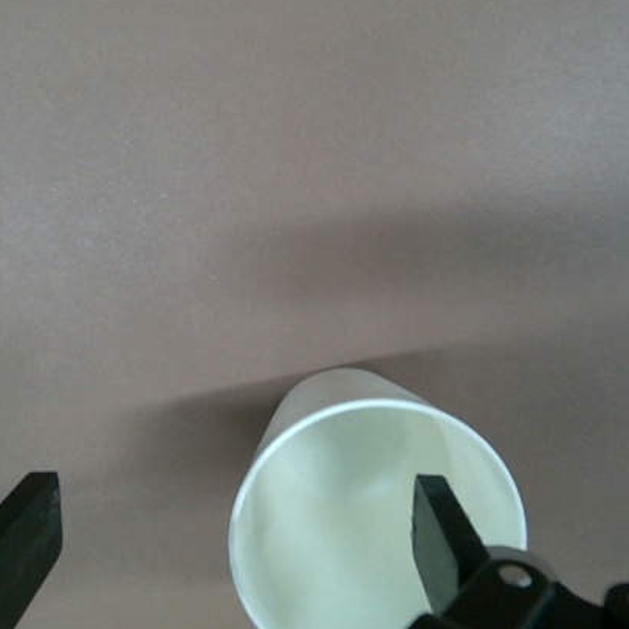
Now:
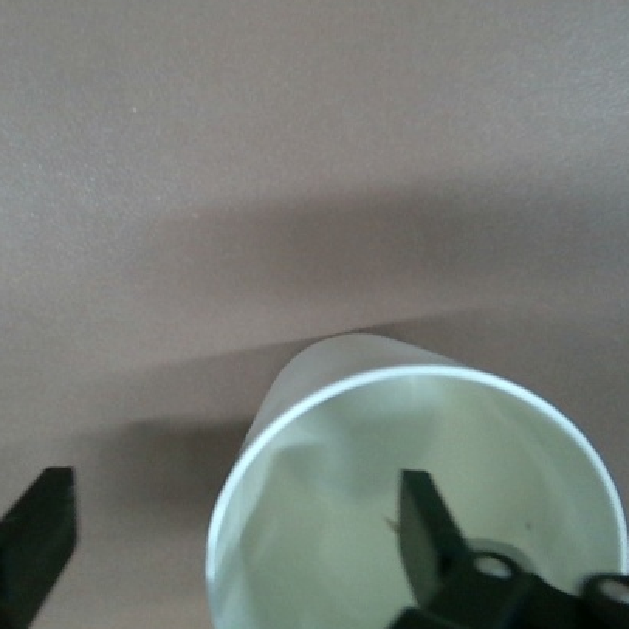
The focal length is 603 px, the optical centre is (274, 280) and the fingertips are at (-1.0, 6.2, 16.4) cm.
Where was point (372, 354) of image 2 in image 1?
[357, 386]
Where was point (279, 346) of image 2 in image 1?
[280, 379]
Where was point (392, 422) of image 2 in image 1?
[374, 442]
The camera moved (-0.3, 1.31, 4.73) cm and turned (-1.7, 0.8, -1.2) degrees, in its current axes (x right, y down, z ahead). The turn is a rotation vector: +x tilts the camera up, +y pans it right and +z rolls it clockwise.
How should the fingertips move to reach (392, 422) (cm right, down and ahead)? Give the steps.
Match in image 1: (374, 442)
Lens distortion: small
With the camera's turn undone = (374, 442) rotated by (1.7, -0.8, 1.2) degrees = (361, 425)
Shift in x = 361 - 392 = -31 px
Pixels from centre = 361 - 274 = 87 px
Depth = (focal length * move right - pixels from centre * move ahead) / shift = (603 * (-0.3) - 87 * 4.73) / (-31) = (-180.9 - 411.51) / (-31) = -592.41 / (-31) = 19.1 cm
Right of the camera = (x - centre x) * depth / focal length = (392 - 274) * 19.1 / 603 = 3.7 cm
Down from the camera = (y - centre y) * depth / focal length = (422 - 280) * 19.1 / 603 = 4.5 cm
From the fingertips = (right, down, depth) - fingertips = (3.7, 4.5, 19.1) - (-1.0, 6.2, 16.4) = (4.7, -1.7, 2.7) cm
Between the fingers? no
